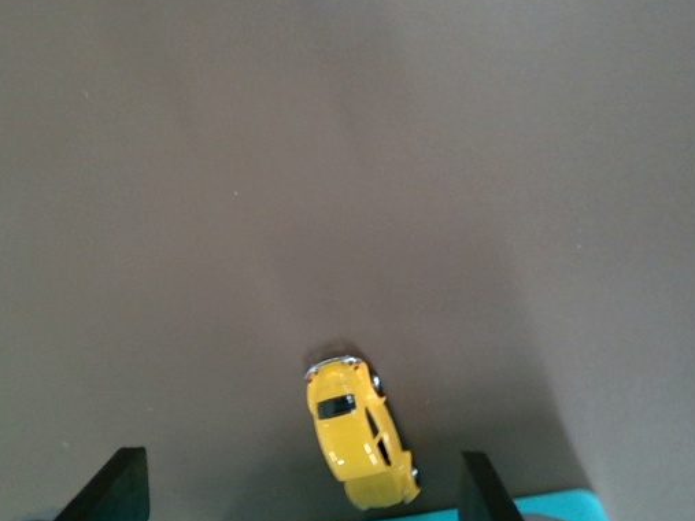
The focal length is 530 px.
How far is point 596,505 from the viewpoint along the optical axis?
0.318 metres

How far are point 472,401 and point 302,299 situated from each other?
125 mm

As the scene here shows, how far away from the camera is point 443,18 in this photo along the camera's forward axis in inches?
11.04

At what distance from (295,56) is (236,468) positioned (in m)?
0.286

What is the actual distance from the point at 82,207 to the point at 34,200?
0.127 ft

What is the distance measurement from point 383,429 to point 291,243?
0.423ft

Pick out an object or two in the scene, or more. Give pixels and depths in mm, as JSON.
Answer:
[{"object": "yellow beetle car", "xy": [362, 433], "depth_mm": 316}]

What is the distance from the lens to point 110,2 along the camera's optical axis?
1.041 feet

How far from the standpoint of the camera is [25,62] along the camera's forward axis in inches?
13.37

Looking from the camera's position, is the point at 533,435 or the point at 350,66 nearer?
the point at 350,66

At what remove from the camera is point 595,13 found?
0.265 m

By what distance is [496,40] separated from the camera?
0.910ft

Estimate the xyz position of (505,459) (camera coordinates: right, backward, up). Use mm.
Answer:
(101, -337, -128)

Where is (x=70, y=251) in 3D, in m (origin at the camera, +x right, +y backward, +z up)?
(-0.194, -0.369, 0.006)

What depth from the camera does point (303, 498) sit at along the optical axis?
37.9cm

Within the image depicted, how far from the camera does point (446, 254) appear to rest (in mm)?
312

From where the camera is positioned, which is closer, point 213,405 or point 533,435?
point 533,435
